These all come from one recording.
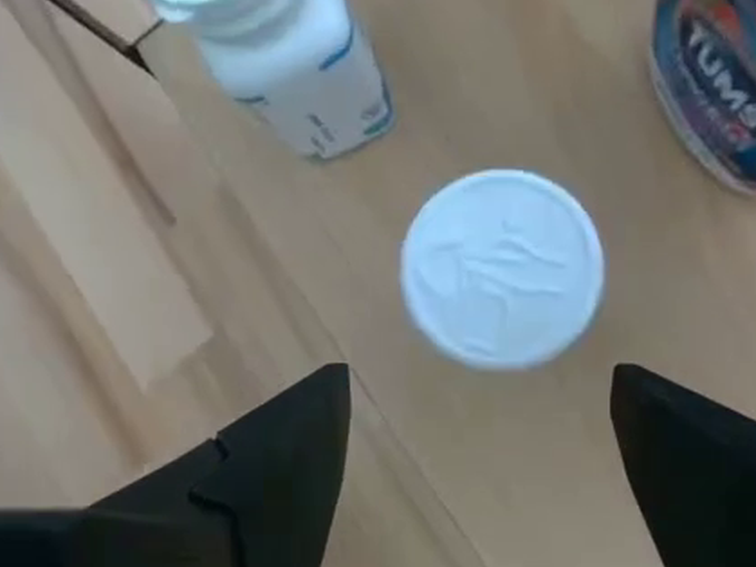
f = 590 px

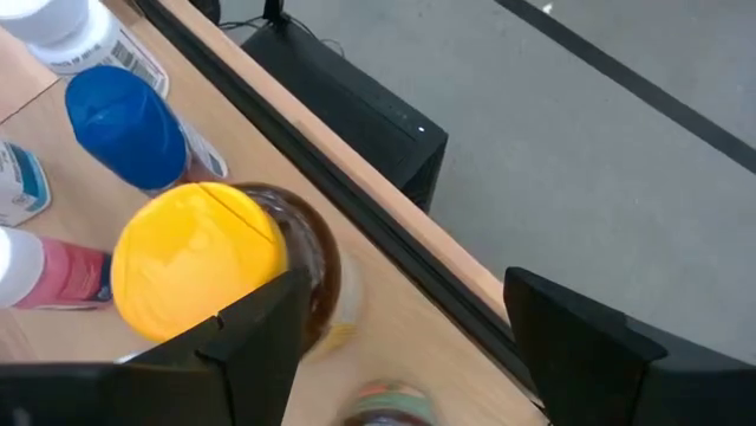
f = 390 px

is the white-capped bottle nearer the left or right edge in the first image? right
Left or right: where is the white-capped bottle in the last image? left
